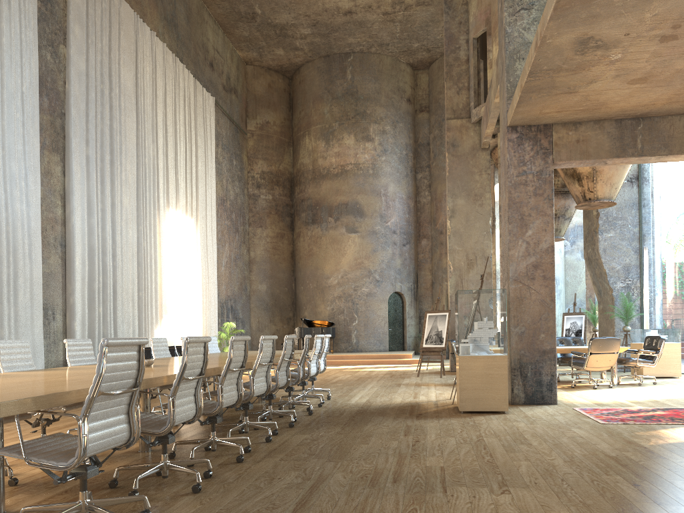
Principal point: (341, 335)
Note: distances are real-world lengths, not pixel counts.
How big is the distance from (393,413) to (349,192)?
15.9 metres

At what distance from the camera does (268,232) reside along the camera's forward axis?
23.2 metres

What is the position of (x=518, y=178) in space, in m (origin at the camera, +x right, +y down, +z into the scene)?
(2.44, -2.17, 8.11)

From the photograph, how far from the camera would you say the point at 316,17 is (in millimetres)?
19469

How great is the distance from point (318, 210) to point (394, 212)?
2880mm

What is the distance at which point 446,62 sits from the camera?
597 inches

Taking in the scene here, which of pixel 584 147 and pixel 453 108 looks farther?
pixel 453 108

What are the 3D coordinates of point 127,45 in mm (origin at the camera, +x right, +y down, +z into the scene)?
(-4894, -6633, 13421)

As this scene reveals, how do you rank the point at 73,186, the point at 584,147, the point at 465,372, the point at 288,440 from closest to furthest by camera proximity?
1. the point at 288,440
2. the point at 465,372
3. the point at 584,147
4. the point at 73,186

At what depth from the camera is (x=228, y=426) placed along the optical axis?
19.1ft

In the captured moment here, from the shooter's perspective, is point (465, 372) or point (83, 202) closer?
point (465, 372)

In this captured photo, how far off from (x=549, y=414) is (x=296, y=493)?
4.39 m

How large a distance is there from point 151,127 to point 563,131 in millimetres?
10416

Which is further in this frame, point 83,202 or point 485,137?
point 485,137

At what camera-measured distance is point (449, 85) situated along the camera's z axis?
49.7ft

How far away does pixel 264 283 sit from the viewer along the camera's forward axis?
75.6ft

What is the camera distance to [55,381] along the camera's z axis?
364 centimetres

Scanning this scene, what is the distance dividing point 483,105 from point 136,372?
44.0 ft

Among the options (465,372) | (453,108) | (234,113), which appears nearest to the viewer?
(465,372)

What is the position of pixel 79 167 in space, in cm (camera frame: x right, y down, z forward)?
(-513, -330, 1150)

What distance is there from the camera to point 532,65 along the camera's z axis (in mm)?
6269

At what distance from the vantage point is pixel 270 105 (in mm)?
23252

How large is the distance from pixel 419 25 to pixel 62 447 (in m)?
20.8
